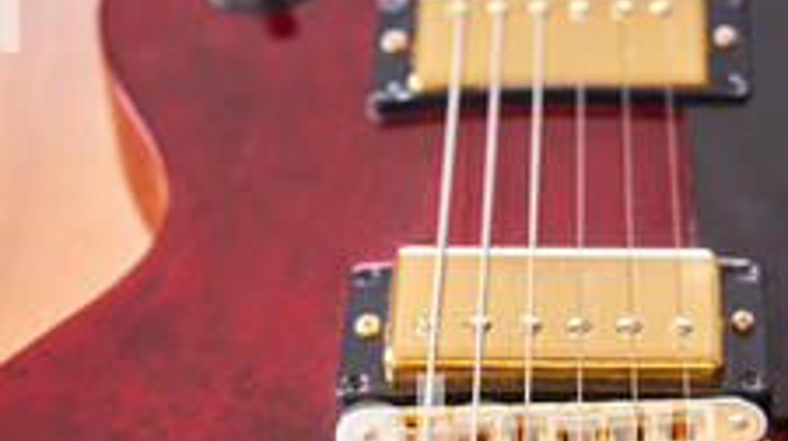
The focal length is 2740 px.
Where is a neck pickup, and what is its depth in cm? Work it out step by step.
Position in the image: (558, 36)
Opposite edges: (376, 43), (747, 33)
Size in pixels = sqrt((747 - 376)^2 + (43 - 33)^2) = 371 px
Actual size: about 8.9 cm
Depth = focal length * actual size / size in pixels = 2740 * 8.9 / 371 = 65.7 cm
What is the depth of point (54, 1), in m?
0.768
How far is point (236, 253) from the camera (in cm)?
61.8
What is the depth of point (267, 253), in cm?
61.8
